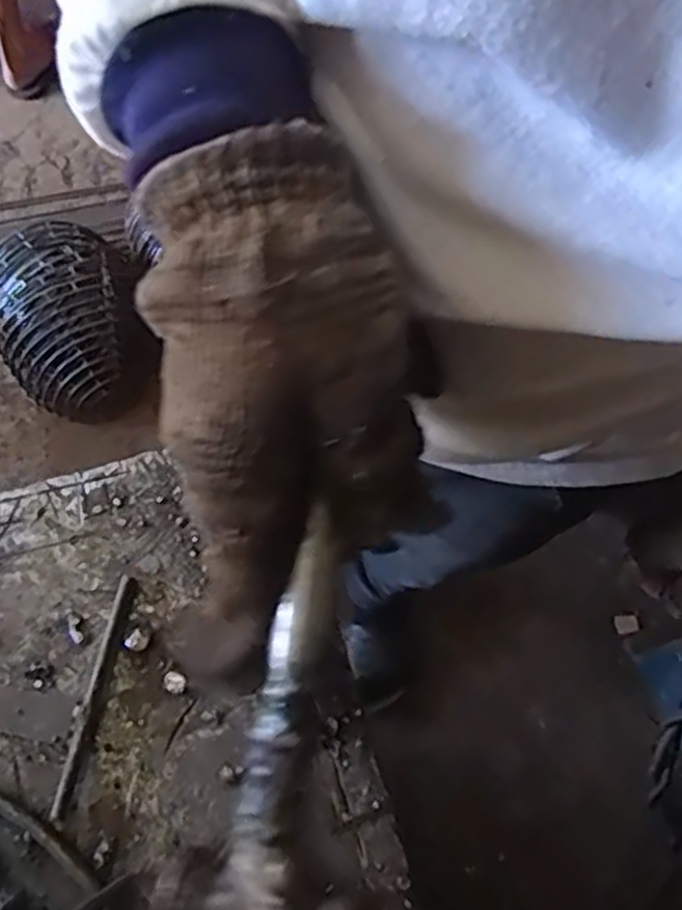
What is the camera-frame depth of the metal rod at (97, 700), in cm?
27.9
